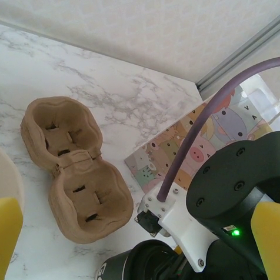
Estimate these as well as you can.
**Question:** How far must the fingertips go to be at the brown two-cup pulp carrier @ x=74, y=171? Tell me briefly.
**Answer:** Looks like 9.4 inches.

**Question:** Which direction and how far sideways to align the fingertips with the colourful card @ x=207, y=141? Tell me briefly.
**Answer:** About 4.0 inches right, I think.

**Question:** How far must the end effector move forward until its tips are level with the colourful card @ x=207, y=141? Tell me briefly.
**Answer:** Estimated 9.1 inches.

